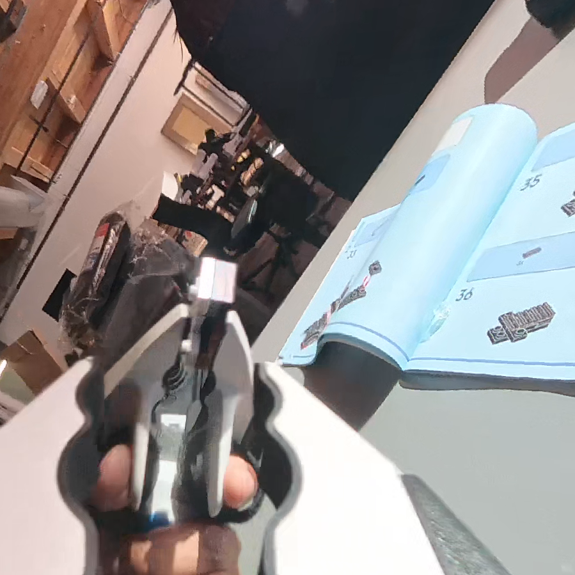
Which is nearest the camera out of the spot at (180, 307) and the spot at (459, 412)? spot at (180, 307)
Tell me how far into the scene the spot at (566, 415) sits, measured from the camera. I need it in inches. 6.9
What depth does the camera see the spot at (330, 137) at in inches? 54.7
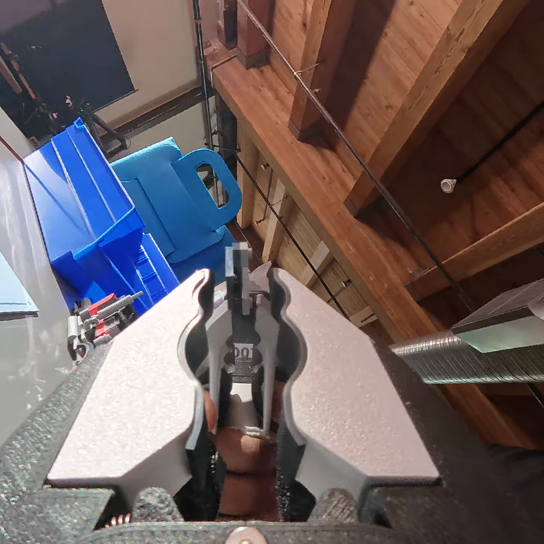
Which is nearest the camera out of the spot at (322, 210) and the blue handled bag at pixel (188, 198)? blue handled bag at pixel (188, 198)
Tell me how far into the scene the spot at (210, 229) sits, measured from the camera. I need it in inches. 30.6
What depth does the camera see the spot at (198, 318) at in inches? 4.0
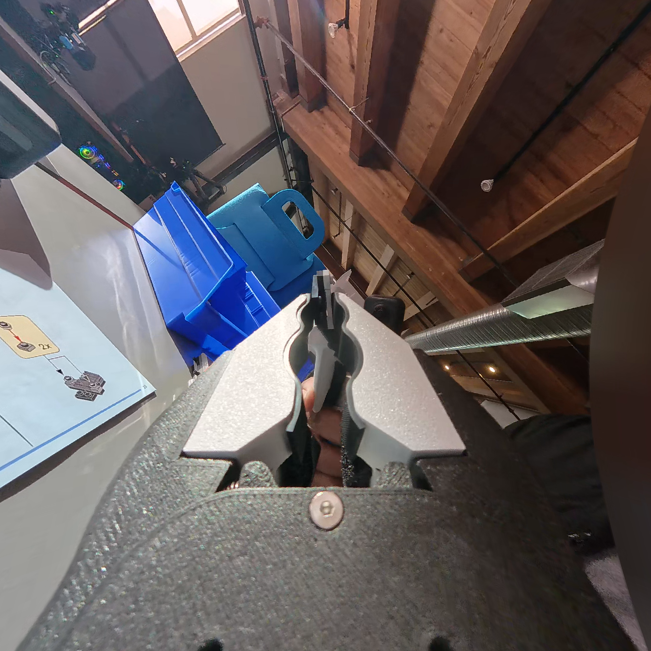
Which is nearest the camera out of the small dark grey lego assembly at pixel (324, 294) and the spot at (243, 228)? small dark grey lego assembly at pixel (324, 294)
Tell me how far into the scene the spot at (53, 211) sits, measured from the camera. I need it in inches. 10.3
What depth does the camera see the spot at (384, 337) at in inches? 4.0
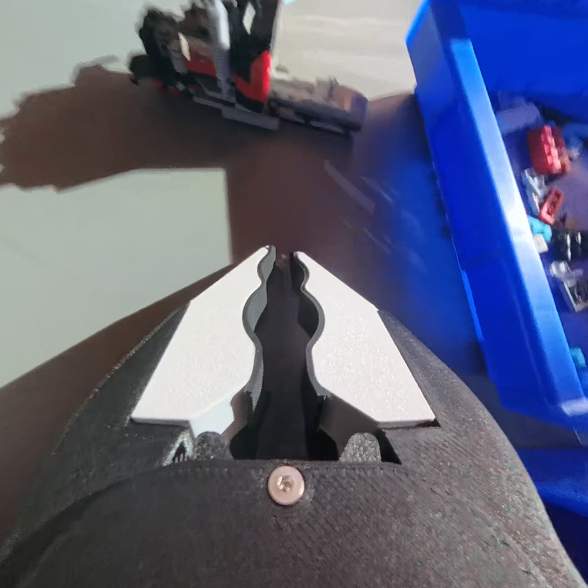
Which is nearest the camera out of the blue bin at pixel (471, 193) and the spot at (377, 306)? blue bin at pixel (471, 193)
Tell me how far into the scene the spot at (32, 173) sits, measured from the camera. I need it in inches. 5.7
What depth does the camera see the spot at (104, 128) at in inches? 6.1
